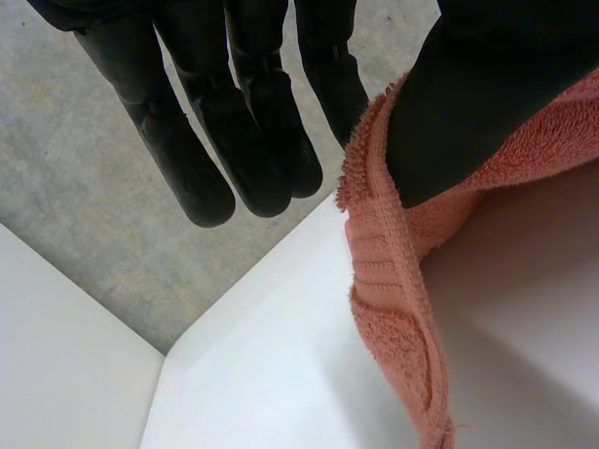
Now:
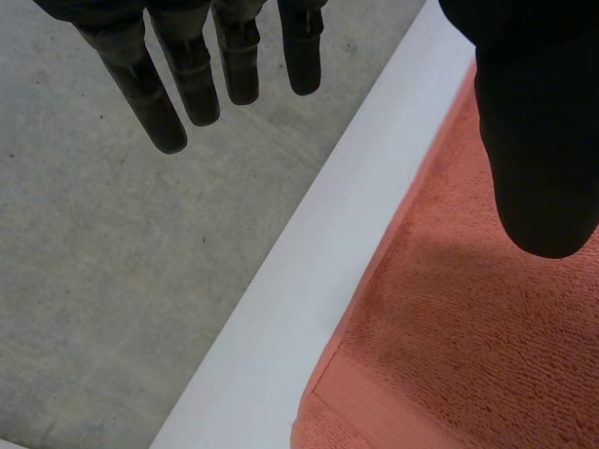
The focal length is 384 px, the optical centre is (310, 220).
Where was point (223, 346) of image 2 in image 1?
[269, 264]
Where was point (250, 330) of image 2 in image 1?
[299, 254]
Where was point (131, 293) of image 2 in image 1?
hidden
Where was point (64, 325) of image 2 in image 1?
[141, 207]
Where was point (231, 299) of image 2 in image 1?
[284, 227]
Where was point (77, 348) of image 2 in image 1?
[146, 229]
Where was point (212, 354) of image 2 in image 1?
[257, 269]
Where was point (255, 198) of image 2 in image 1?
[331, 140]
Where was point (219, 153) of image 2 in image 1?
[309, 89]
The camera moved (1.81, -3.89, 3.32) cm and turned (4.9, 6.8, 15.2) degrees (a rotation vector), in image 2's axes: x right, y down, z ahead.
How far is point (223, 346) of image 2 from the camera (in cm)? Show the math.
Match in image 1: (269, 264)
Lens distortion: small
With the camera's turn undone = (269, 264) rotated by (-4.9, -6.8, -15.2) degrees = (240, 314)
Shift in y = 314 - 346 = -32 px
Pixels from centre = 314 - 220 = 94 px
Depth = (focal length × move down - pixels from centre × move ahead) / shift = (384 × (-3.89) - 94 × 3.32) / (-32) = (-1493.76 - 312.08) / (-32) = -1805.84 / (-32) = 56.4 cm
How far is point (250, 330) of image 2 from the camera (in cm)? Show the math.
Match in image 1: (299, 254)
Lens distortion: small
With the camera's turn undone = (299, 254) rotated by (-4.9, -6.8, -15.2) degrees = (267, 295)
Shift in y = 295 - 330 = -35 px
Pixels from centre = 295 - 220 = 75 px
Depth = (focal length × move down - pixels from centre × move ahead) / shift = (384 × (-3.89) - 75 × 3.32) / (-35) = (-1493.76 - 249) / (-35) = -1742.76 / (-35) = 49.8 cm
